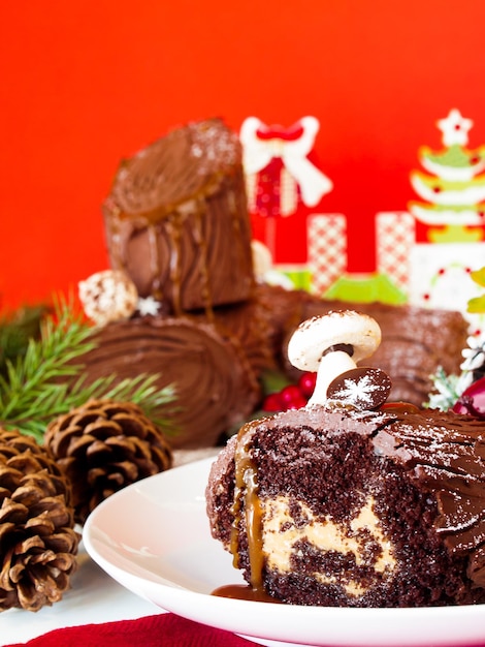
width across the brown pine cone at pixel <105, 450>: 5.2cm
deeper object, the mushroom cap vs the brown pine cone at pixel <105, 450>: The brown pine cone
